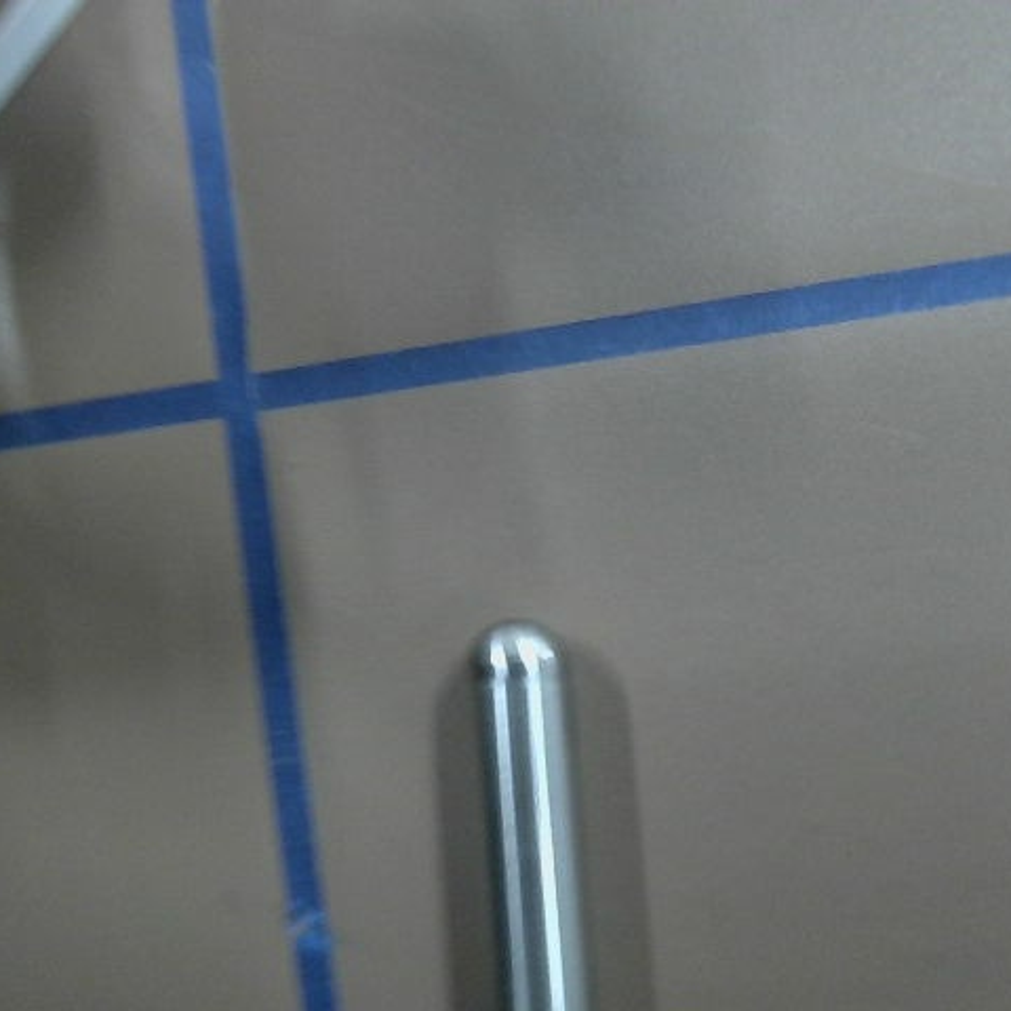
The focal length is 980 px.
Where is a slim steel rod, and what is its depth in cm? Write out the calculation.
Position in the image: (523, 694)
Opposite edges: (490, 821), (574, 814)
Apparent size = sqrt((574 - 490)**2 + (821 - 814)**2) = 84 px
Real size ~ 1.9 cm
Distance = focal length * real size / apparent size = 980 * 1.9 / 84 = 22.2 cm
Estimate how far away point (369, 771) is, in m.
0.24
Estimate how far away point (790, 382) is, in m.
0.23
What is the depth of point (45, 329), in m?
0.26
